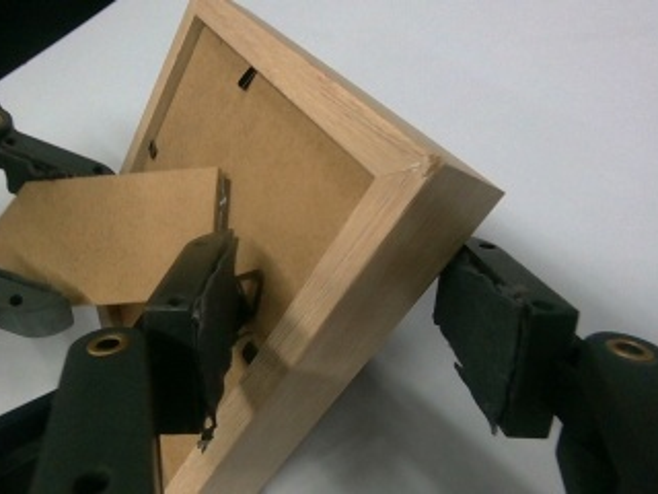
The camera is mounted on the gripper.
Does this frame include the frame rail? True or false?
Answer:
true
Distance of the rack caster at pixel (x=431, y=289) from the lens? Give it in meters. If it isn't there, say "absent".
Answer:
absent
